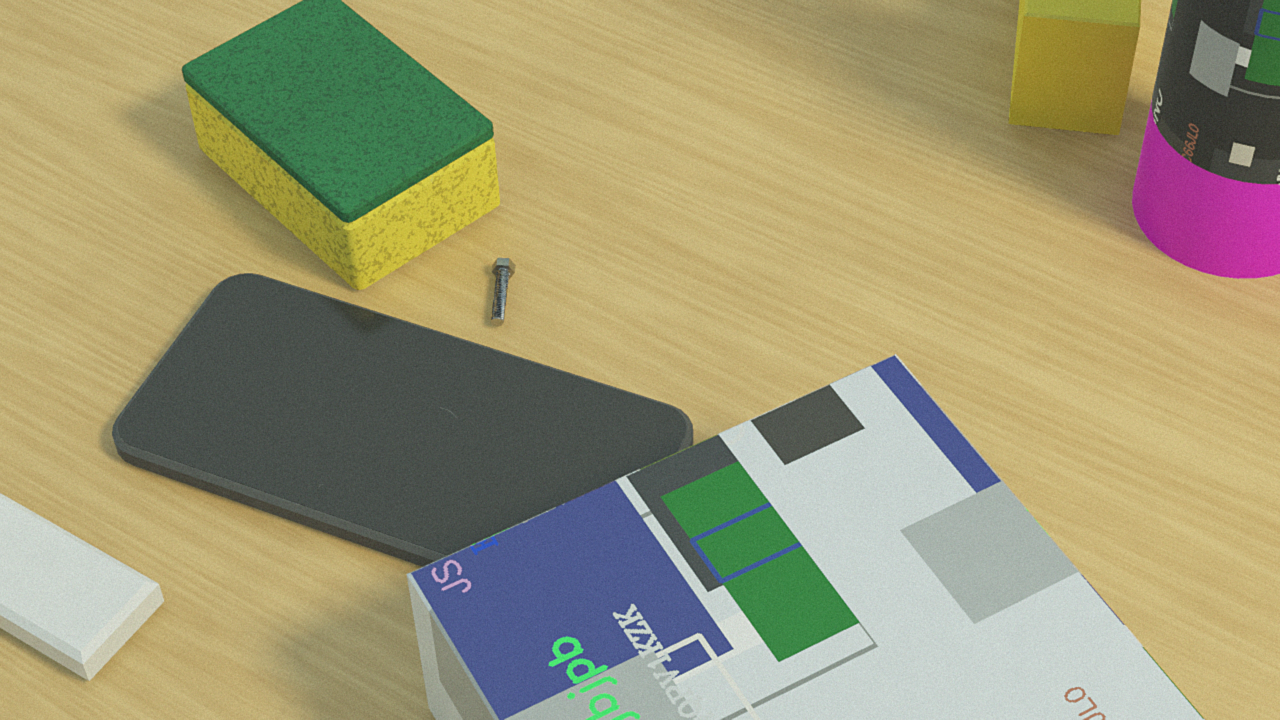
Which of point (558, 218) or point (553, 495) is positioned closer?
point (553, 495)

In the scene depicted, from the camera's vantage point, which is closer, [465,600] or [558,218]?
[465,600]

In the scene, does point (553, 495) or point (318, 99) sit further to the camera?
point (318, 99)

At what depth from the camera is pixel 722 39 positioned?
754 millimetres

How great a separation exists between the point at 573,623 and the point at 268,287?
7.58 inches

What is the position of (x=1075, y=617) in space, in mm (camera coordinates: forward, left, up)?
(525, -102, -60)

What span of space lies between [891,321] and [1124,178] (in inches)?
3.84

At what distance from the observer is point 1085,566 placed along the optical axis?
2.000 ft

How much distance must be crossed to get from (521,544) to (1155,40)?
0.326 meters

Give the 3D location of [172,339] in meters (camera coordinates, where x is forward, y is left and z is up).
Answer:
(0.670, 0.139, 0.006)

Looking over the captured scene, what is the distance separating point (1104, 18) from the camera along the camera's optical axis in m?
0.686

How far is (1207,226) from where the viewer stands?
0.666m

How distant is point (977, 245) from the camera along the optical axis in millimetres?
689

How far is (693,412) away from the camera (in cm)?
64.7

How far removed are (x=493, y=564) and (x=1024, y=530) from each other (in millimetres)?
128

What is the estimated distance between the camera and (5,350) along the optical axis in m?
0.668

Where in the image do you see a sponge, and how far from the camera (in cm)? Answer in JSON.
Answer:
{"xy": [343, 138], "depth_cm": 67.3}

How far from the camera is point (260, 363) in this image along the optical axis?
652mm
